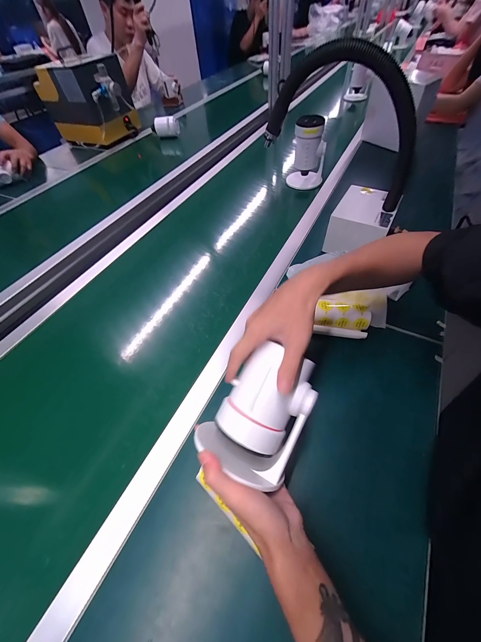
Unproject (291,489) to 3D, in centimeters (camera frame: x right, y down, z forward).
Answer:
(8.4, 28.0, 41.2)

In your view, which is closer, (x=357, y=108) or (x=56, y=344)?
(x=56, y=344)

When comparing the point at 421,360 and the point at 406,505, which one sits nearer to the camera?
the point at 406,505

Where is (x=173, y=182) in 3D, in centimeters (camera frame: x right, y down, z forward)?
(-27.5, -56.8, 101.6)

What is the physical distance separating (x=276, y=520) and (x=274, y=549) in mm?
22

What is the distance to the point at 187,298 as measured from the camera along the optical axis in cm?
61.3

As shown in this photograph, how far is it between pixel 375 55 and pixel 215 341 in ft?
1.823

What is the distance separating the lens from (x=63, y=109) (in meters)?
1.144

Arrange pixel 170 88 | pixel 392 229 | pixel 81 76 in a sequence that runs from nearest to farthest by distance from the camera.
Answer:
pixel 392 229, pixel 81 76, pixel 170 88

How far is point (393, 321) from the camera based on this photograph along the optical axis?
0.521 metres

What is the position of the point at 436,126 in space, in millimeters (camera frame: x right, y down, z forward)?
(852, -846, 1079)

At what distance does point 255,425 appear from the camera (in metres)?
0.283

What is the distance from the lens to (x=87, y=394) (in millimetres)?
841

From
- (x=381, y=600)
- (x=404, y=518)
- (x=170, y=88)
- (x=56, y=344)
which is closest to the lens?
(x=381, y=600)

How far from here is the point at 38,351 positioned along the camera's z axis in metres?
0.774

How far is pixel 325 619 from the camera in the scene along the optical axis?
21.5 centimetres

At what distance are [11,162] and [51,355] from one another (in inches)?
33.02

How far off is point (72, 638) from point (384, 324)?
63.4 centimetres

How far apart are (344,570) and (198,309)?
49.3 cm

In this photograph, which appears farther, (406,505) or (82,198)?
(82,198)

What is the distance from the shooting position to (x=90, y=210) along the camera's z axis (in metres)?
1.353

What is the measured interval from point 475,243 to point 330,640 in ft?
1.360

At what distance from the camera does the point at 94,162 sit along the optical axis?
4.014 feet
